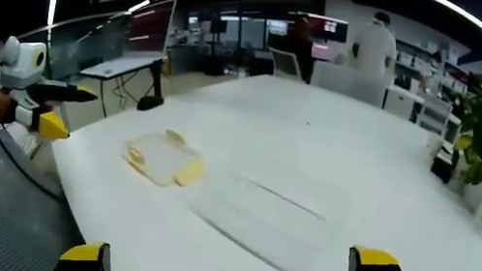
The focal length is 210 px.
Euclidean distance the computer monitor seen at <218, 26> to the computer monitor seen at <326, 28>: 2.722 m.
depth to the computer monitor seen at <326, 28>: 2.562 m.
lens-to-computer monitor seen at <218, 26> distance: 4.260 m.
